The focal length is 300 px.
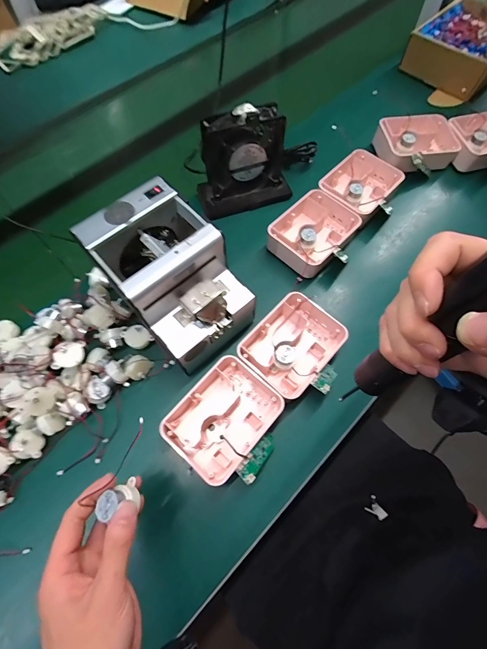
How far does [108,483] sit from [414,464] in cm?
43.8

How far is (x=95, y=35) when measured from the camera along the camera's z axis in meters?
0.811

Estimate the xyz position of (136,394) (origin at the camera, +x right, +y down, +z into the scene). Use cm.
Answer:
(-14.6, 9.6, 41.2)

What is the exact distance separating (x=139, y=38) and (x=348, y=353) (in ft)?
3.216

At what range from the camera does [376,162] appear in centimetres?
52.8

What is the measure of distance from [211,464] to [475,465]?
20.06 inches

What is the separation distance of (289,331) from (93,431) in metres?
0.300

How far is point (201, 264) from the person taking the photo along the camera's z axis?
34.1 centimetres

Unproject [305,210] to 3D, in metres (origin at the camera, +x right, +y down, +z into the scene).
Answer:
(0.106, -0.196, 0.516)

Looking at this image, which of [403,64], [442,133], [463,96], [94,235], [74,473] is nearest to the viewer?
[94,235]

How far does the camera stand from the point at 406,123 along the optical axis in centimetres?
54.1

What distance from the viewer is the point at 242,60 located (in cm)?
94.7

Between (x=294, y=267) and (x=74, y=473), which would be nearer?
(x=74, y=473)

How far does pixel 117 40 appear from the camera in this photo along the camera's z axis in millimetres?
805

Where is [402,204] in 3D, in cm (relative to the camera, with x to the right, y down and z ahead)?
(28.0, -21.2, 53.3)

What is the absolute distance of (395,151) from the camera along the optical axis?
0.546m

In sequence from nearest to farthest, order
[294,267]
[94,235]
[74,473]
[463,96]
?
[94,235]
[74,473]
[294,267]
[463,96]

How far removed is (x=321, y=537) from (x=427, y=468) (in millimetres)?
191

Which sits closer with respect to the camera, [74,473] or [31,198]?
[74,473]

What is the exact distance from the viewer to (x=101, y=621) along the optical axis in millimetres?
208

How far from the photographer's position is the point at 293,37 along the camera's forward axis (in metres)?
0.961

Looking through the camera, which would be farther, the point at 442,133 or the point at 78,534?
the point at 442,133

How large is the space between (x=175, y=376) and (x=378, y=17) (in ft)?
3.251
